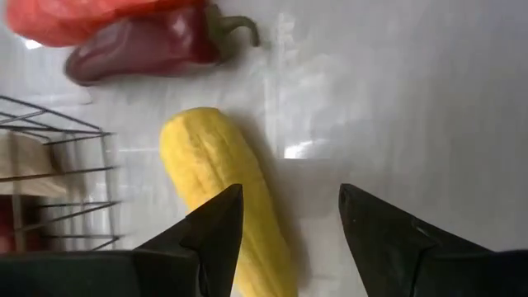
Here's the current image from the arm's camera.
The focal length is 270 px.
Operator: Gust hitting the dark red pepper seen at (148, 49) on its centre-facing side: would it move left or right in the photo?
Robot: left
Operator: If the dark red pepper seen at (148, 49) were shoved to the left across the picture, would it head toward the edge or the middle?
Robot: the edge
